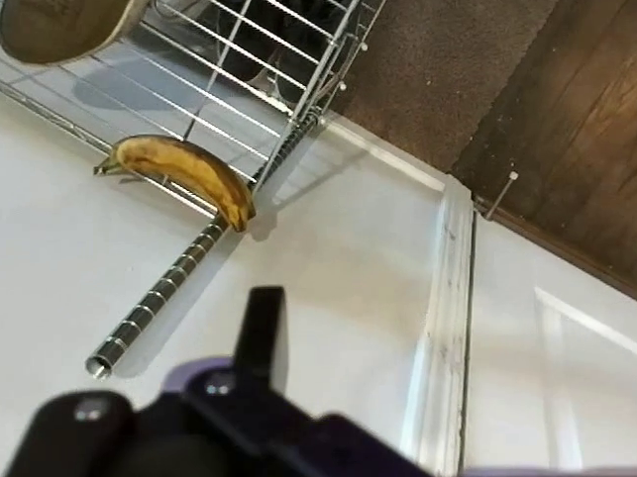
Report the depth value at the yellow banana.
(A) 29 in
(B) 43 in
(A)

